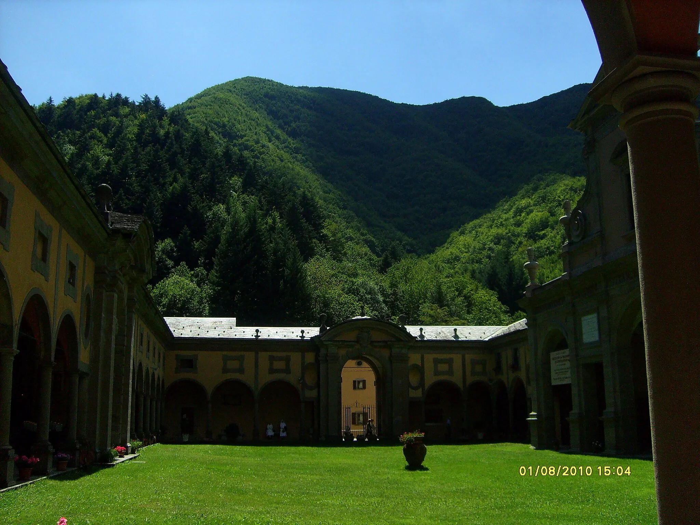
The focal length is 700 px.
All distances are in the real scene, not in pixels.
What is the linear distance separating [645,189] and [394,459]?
68.5 feet

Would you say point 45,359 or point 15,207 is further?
point 45,359

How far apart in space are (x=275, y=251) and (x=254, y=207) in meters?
6.33

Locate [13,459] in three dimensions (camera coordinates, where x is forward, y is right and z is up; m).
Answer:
(13.39, -6.41, -3.76)

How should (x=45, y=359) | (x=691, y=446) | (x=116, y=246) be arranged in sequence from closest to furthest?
(x=691, y=446) → (x=45, y=359) → (x=116, y=246)

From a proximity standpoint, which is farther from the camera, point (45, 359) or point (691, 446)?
point (45, 359)

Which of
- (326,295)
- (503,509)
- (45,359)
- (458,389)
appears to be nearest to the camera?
(503,509)

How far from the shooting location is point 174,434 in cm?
4412

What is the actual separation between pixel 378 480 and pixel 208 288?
5749 cm

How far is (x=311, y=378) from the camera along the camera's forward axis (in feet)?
147

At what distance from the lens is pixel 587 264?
27.2m

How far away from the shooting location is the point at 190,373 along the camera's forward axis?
43.5 meters

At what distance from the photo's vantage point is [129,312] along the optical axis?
24125mm

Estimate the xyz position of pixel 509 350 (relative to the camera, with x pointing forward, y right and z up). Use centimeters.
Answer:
(4322, 980, -542)

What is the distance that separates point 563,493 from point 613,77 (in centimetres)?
1080

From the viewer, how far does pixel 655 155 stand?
5.57 metres

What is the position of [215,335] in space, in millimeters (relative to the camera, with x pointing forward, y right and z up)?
(44594, -8569, -4616)

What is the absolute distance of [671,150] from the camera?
5.54 metres

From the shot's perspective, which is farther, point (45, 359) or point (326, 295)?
point (326, 295)

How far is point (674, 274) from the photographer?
5.29 metres

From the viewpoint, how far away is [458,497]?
14.0m

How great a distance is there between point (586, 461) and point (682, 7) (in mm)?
19592

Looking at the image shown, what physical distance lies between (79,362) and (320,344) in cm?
2577
